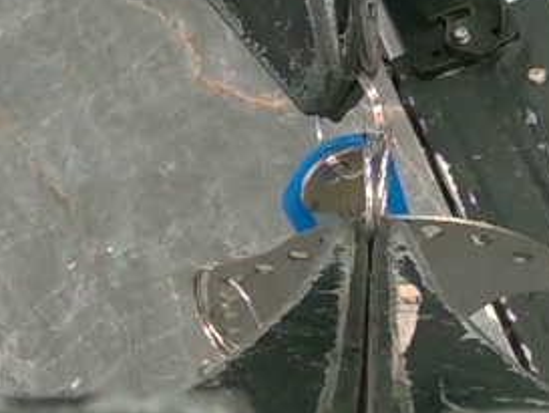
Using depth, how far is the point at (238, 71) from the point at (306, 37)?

0.439 meters.

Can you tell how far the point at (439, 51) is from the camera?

0.523 meters.

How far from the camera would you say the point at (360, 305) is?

0.108 meters.

